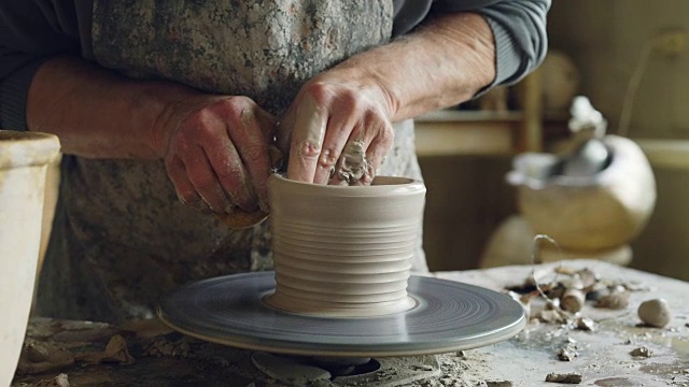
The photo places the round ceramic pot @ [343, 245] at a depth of 117.9cm.
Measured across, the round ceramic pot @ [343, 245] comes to 12.5cm.
